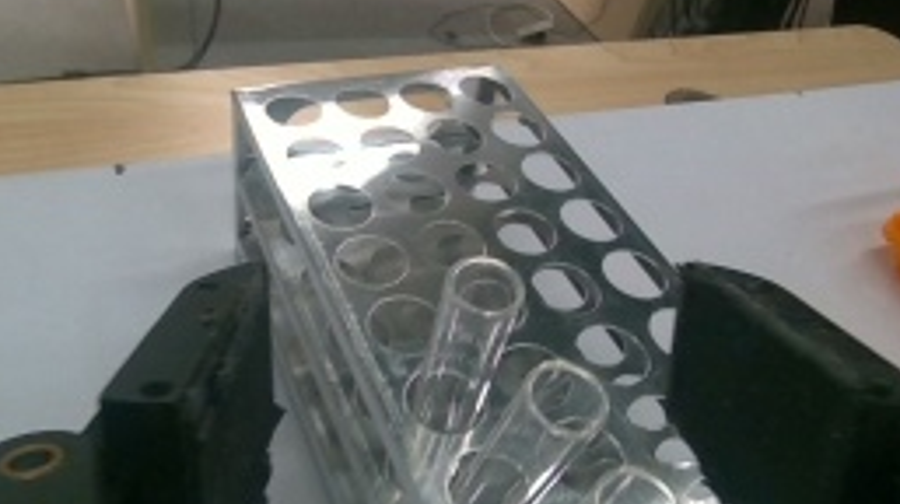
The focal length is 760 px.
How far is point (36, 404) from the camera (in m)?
0.241
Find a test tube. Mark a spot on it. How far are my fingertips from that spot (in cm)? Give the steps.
Where the fingertips would meet: pixel (462, 321), depth ≈ 11.2 cm
Test tube: pixel (481, 302), depth ≈ 19.7 cm
Forward = object depth - fingertip depth = 19.7 - 11.2 = 8.5 cm
Right of the fingertips ≈ 1.3 cm
Down from the fingertips ≈ -0.3 cm
Straight-line distance = √(forward² + right² + down²) = √(8.5² + 1.3² + (-0.3)²) = 8.6 cm
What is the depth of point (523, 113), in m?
0.262
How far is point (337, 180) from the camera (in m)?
0.224
